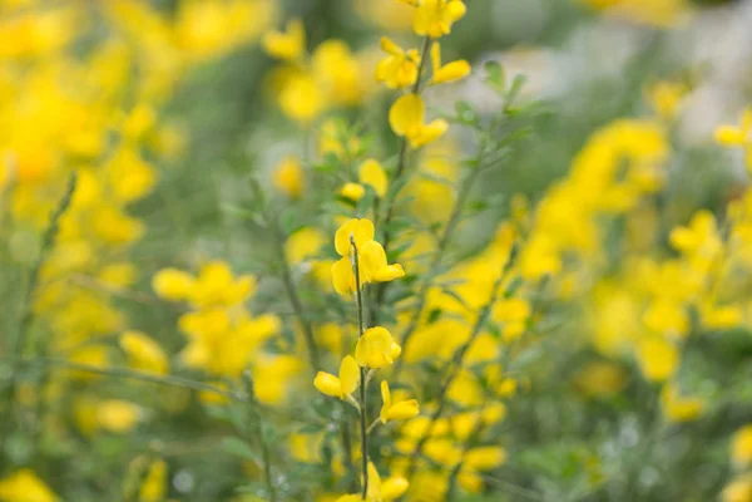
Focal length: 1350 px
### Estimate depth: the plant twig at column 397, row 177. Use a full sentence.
The plant twig at column 397, row 177 appears at a camera distance of 48.2 cm.

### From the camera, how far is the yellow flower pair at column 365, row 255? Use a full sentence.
The range from the camera to the yellow flower pair at column 365, row 255 is 40.8 cm.

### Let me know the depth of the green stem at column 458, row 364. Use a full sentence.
From the viewpoint of this photo, the green stem at column 458, row 364 is 49.6 cm away.

